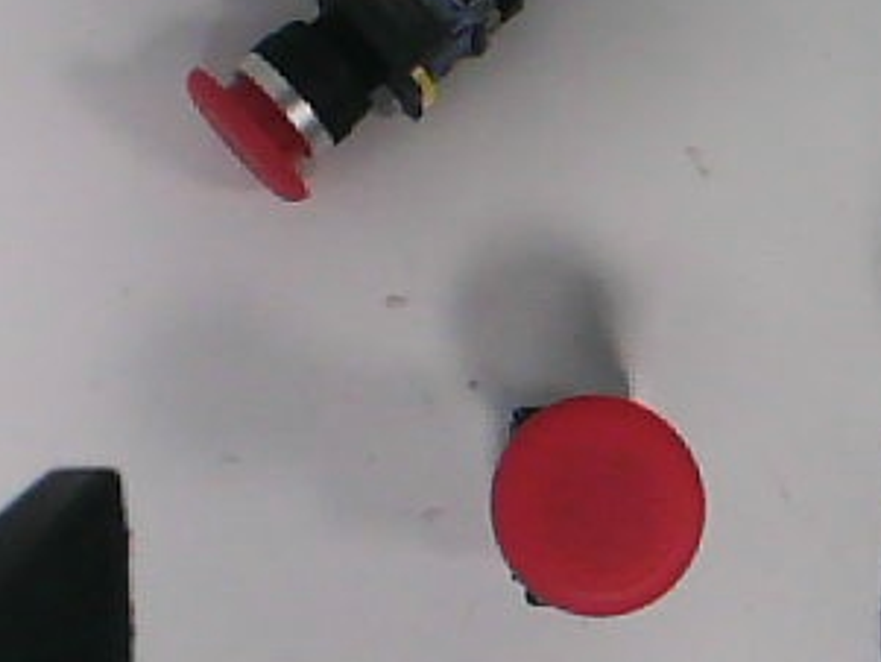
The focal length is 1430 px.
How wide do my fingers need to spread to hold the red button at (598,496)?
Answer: I'd say 38 millimetres.
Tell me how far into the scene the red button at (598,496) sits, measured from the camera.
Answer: Around 259 millimetres.
